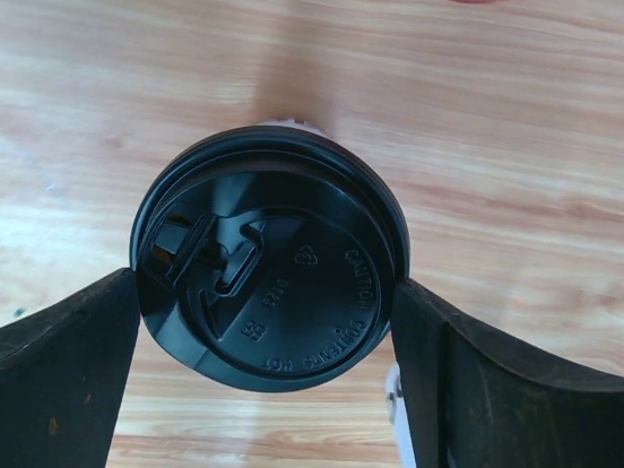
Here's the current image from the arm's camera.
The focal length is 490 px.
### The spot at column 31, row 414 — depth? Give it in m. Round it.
0.08 m

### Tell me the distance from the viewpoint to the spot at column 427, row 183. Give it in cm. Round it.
27 cm

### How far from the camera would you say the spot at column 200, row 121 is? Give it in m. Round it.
0.24 m

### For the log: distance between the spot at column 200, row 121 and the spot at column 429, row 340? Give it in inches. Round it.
7 in

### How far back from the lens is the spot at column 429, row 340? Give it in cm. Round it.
11 cm

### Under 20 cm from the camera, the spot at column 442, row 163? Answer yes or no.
no

